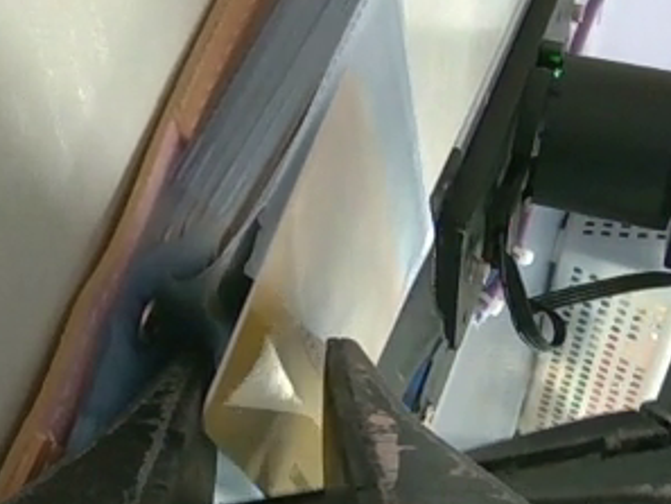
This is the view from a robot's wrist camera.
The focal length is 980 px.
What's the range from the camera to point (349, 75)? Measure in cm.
approx. 16.5 centimetres
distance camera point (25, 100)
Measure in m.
approx. 0.098 metres
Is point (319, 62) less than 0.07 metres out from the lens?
no
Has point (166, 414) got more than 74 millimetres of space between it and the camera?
yes
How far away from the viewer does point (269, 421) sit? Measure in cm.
approx. 15.4 centimetres
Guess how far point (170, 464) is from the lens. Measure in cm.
approx. 10.3 centimetres
